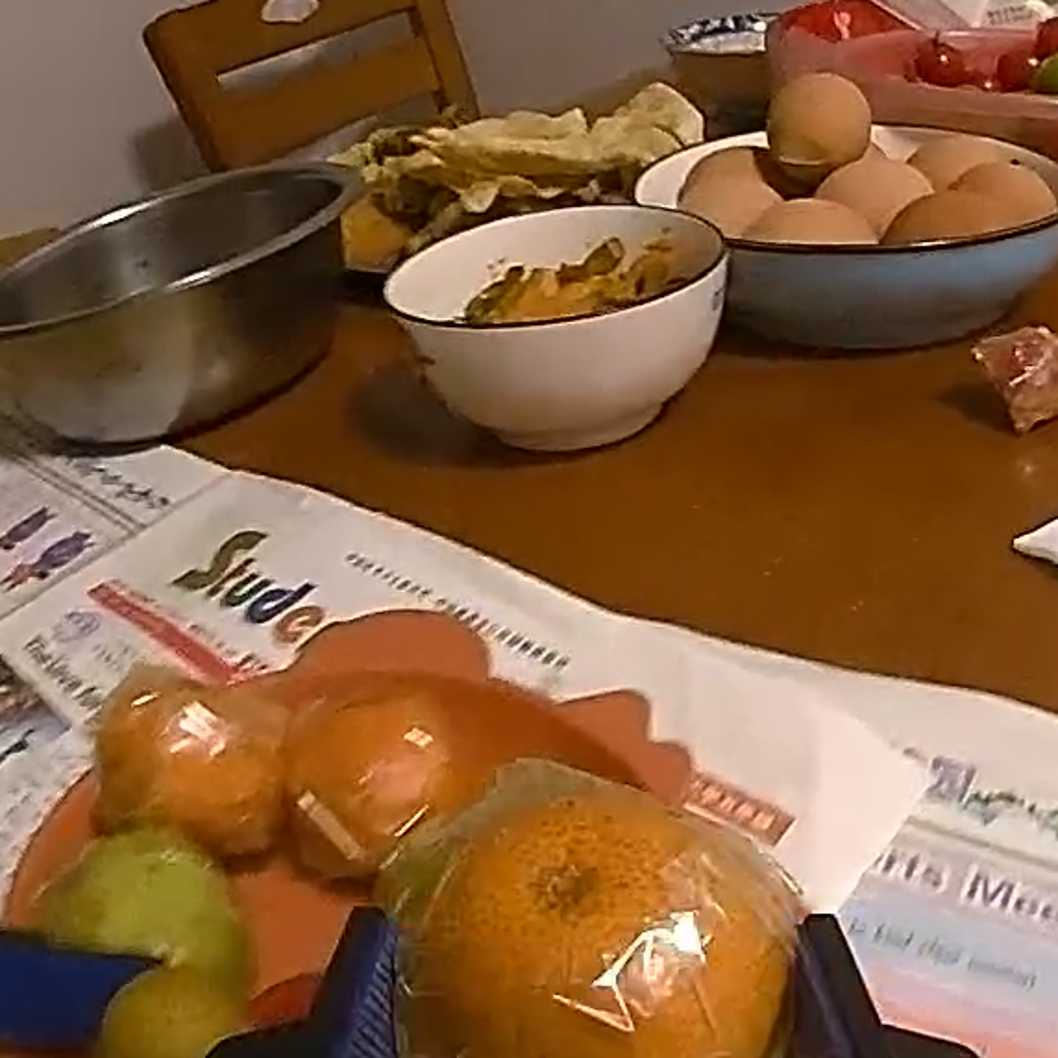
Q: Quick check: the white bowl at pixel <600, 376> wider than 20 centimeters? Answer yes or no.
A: no
